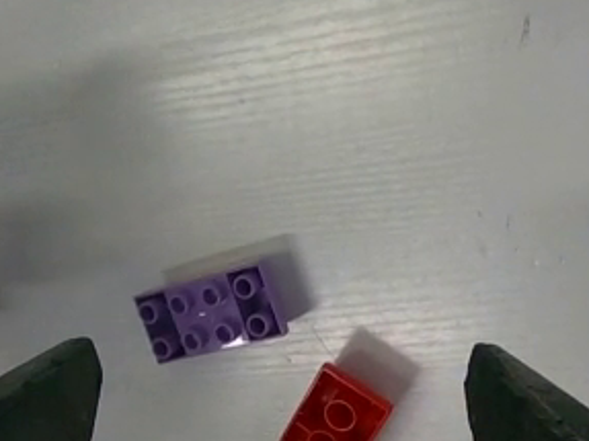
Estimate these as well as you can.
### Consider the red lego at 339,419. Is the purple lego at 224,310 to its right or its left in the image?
left

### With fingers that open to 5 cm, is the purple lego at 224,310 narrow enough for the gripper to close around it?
yes

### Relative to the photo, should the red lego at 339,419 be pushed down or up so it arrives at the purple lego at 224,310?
up

